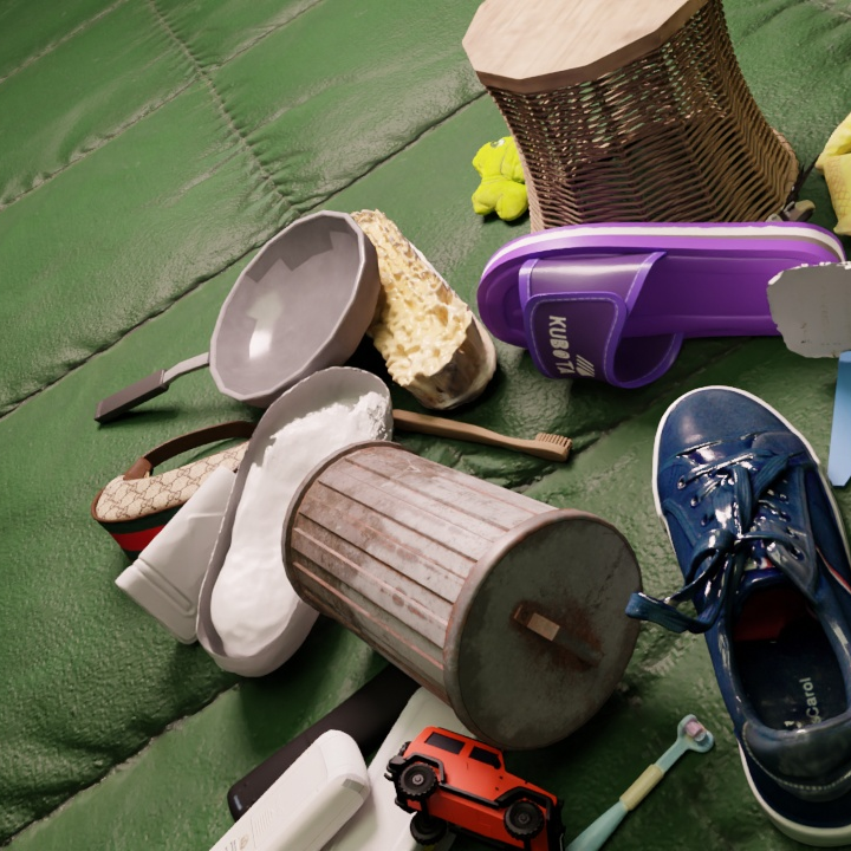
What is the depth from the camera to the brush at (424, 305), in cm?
91.1
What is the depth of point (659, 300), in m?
0.712
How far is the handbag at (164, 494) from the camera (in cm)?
87.5
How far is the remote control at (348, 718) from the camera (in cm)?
67.7
